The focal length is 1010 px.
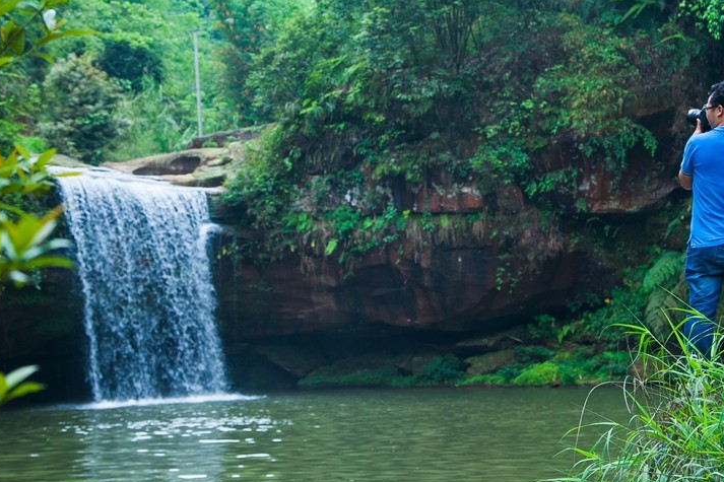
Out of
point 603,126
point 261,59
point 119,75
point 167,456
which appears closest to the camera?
point 167,456

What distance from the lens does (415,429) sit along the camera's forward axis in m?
10.9

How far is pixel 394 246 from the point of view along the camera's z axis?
56.3 ft

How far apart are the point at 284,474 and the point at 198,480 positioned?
679 millimetres

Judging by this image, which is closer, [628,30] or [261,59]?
[628,30]

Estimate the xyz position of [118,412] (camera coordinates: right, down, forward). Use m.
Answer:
(-3.39, 2.39, 14.53)

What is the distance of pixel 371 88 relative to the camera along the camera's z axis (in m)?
17.8

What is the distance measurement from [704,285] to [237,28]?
27.6m

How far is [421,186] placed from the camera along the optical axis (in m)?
17.1

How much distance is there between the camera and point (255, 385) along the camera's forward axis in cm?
1889

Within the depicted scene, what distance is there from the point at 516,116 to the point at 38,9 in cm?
1500

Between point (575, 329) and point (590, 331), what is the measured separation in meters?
0.35

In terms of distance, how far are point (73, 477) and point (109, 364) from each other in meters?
8.47

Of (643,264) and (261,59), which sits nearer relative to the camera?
(643,264)

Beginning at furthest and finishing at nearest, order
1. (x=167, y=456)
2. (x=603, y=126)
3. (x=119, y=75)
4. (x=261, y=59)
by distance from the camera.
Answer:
(x=119, y=75) > (x=261, y=59) > (x=603, y=126) > (x=167, y=456)

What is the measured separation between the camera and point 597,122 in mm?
16010

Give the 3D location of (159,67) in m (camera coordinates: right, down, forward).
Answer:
(-6.57, -5.69, 33.46)

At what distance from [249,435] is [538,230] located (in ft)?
24.5

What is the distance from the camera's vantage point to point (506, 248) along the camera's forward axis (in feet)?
55.2

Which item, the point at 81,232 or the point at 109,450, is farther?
the point at 81,232

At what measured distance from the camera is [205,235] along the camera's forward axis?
1782 cm

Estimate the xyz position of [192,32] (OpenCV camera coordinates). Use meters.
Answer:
(-7.00, -8.64, 42.29)

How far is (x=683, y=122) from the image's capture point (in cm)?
1601
